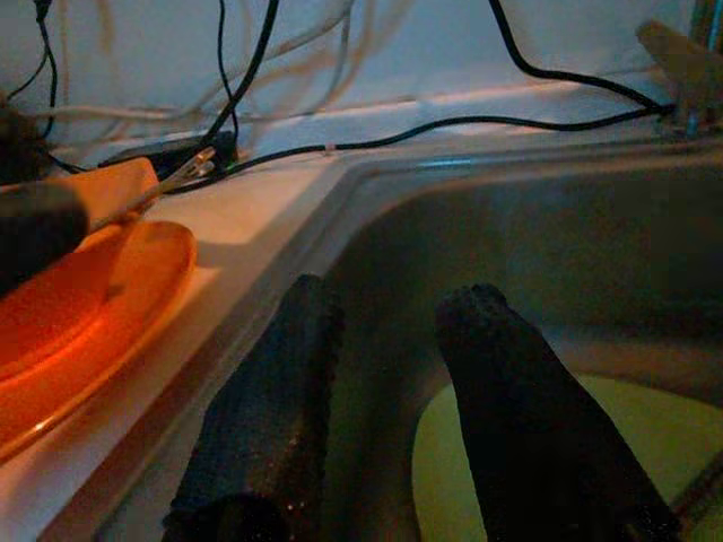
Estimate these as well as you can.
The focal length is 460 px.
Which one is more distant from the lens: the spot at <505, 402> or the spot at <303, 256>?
spot at <303, 256>
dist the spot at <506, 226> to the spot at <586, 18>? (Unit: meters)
0.170
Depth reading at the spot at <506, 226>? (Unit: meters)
0.329
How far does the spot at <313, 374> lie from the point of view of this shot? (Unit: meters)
0.070
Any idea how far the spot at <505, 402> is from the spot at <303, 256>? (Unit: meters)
0.199
